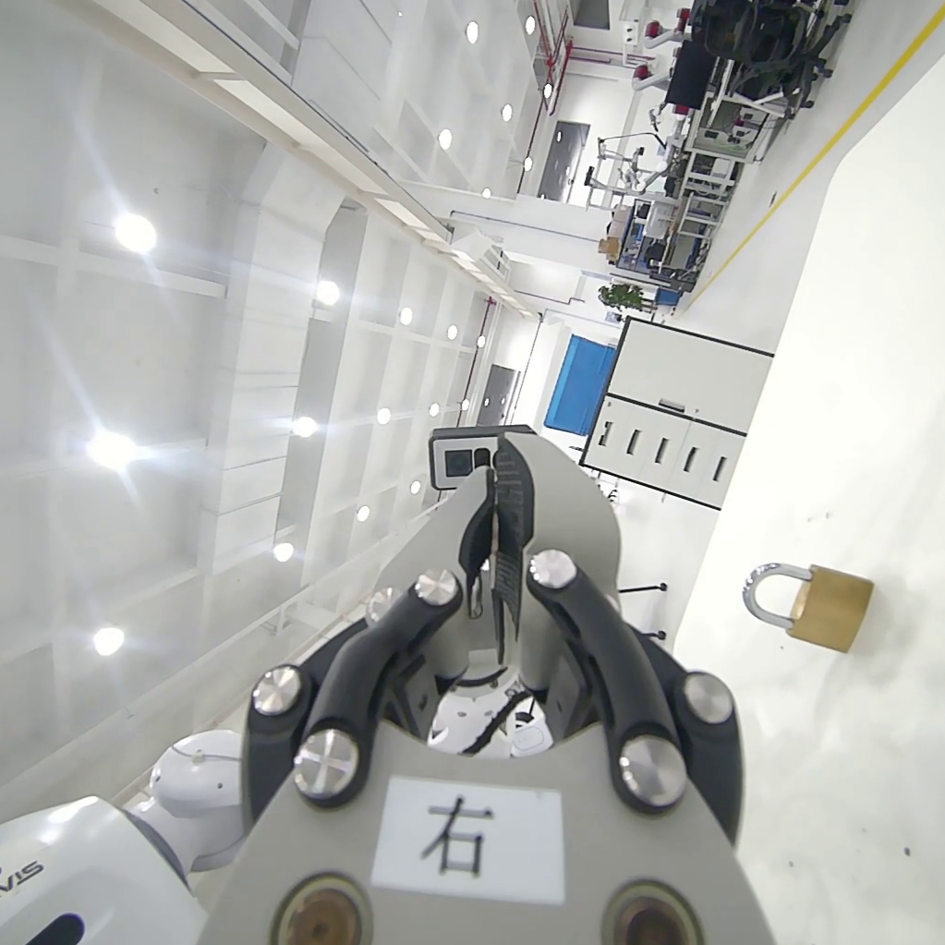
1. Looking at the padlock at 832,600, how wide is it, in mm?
Best guess: 42 millimetres.
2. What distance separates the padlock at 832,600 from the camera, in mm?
The depth is 235 millimetres.
